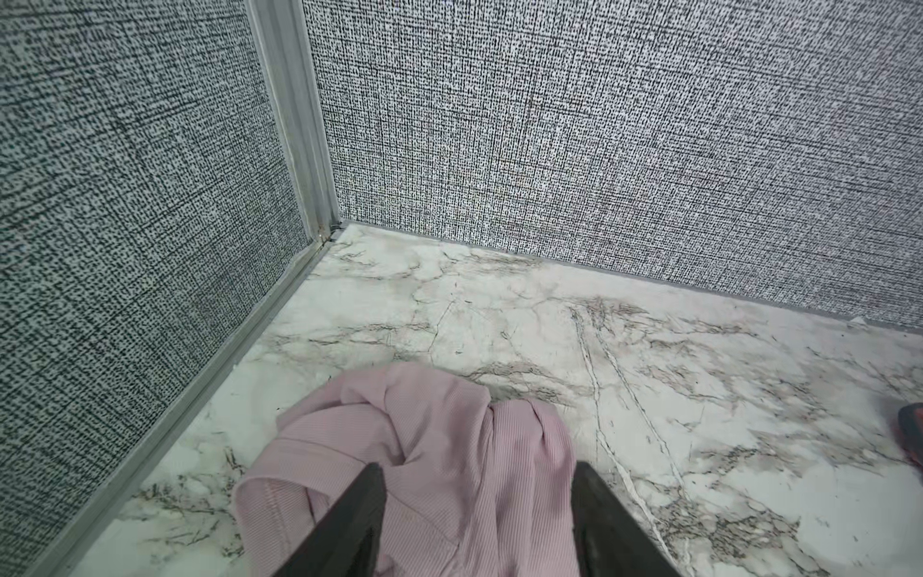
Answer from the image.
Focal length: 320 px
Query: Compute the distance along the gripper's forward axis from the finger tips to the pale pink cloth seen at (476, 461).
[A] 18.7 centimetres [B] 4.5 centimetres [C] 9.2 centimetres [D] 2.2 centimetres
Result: C
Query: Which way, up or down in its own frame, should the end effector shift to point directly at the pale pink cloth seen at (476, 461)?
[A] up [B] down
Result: B
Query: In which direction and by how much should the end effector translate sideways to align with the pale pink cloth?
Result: Right by 0.3 centimetres
